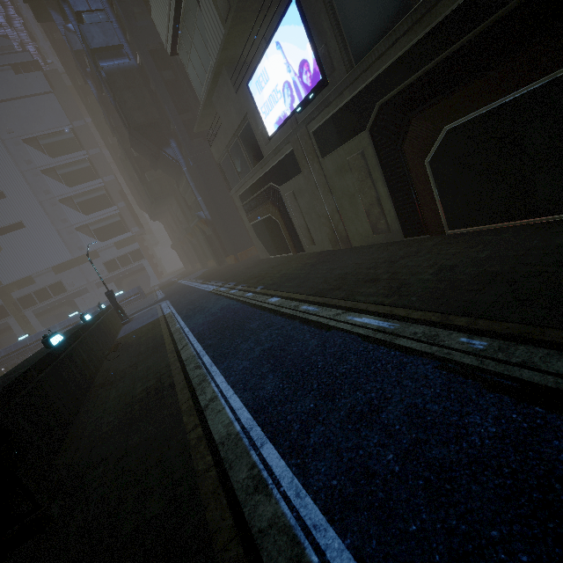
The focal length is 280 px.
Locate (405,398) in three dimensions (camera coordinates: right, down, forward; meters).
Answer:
(1.72, 1.62, 3.89)

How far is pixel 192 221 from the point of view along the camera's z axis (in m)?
35.9

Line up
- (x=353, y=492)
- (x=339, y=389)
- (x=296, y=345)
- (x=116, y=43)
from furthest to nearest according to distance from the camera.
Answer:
(x=116, y=43)
(x=296, y=345)
(x=339, y=389)
(x=353, y=492)

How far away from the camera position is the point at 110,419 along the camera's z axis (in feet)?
24.0

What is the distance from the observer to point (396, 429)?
3504 millimetres

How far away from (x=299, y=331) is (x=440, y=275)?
3.76 metres

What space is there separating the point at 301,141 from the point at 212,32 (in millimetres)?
8942

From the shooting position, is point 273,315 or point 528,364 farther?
point 273,315

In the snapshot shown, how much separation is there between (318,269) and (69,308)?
209 ft

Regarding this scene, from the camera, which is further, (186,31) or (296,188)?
(186,31)

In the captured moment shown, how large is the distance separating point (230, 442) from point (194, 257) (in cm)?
5368

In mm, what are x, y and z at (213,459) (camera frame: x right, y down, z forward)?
(-1062, 2776, 4387)

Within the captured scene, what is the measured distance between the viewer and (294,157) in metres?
14.9

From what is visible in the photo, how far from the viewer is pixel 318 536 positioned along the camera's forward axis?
277 cm

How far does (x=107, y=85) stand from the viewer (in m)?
28.6

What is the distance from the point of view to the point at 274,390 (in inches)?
213

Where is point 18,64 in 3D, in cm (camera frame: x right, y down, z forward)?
(-4953, -4090, 5309)

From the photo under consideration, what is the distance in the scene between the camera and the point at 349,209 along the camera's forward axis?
13.1 metres

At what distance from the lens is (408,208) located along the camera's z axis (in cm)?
1050

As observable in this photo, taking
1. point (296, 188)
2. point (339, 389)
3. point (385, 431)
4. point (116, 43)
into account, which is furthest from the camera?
point (116, 43)

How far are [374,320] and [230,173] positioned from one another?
2025 cm

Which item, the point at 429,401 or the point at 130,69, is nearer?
the point at 429,401

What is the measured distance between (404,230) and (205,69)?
1827cm
